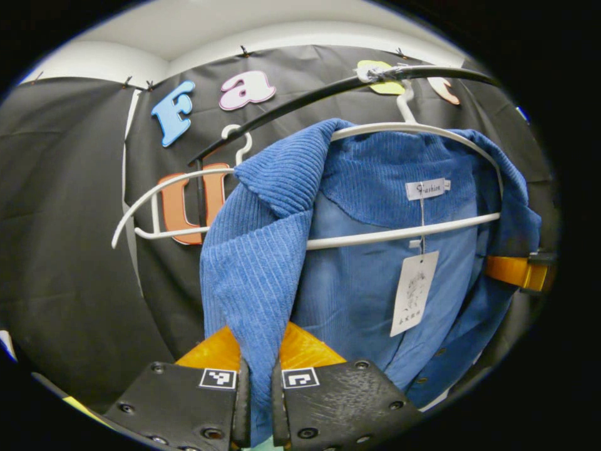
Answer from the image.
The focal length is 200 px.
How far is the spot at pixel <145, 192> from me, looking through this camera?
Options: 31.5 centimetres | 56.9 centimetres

56.9 centimetres

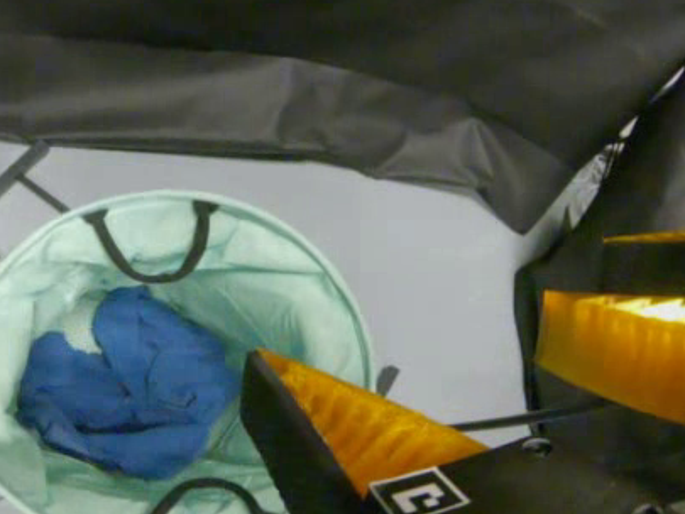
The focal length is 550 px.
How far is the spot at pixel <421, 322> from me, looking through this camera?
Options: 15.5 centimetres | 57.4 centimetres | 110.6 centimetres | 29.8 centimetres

110.6 centimetres

